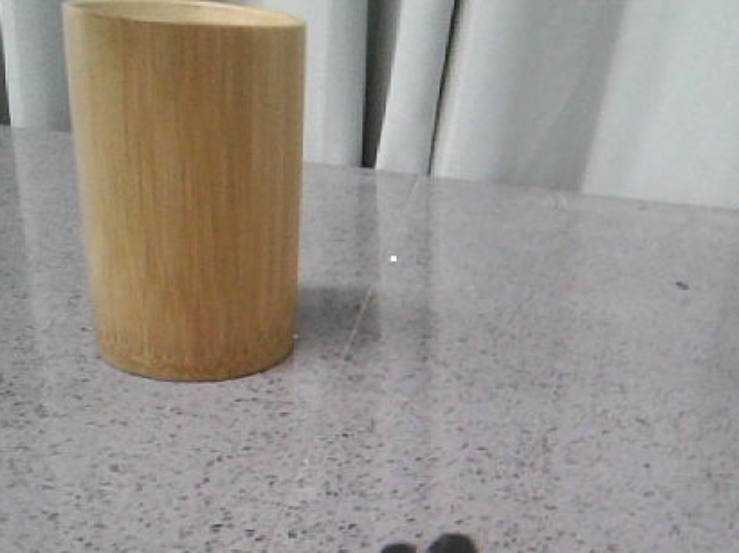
I'm curious how wide the bamboo holder at column 184, row 87 is.
77 mm.

Give me a length estimate for the bamboo holder at column 184, row 87.
148 mm.

